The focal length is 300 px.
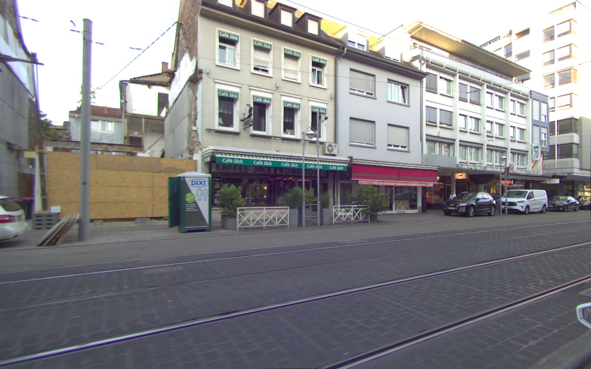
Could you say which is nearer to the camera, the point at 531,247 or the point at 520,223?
the point at 531,247

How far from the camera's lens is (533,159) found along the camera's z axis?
37.0 metres

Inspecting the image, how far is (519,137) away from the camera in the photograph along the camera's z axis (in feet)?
111

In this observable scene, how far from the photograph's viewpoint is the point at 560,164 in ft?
135

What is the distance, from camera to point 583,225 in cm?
1240

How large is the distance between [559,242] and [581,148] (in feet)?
151

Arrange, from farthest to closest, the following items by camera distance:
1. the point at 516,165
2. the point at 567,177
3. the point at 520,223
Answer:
1. the point at 567,177
2. the point at 516,165
3. the point at 520,223

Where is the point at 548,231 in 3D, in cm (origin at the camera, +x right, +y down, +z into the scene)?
(885, 151, 1072)

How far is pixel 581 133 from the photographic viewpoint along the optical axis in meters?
41.5

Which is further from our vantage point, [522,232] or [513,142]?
[513,142]

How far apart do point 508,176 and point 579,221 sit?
18680mm

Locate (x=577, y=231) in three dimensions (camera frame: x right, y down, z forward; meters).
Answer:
(9.88, 1.51, 10.71)

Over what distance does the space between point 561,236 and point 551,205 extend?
24.7 m

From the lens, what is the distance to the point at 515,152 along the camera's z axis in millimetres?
34193

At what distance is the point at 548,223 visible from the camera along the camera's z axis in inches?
525

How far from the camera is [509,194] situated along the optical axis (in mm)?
24528

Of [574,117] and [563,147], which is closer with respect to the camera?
[574,117]

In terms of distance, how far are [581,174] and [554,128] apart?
8.13 m

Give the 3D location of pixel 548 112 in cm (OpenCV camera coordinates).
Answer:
(3510, -1005, 4235)

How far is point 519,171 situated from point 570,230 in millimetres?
22723

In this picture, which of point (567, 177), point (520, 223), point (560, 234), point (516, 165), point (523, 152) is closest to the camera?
point (560, 234)

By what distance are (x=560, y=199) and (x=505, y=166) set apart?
548cm

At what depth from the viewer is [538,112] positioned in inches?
1381
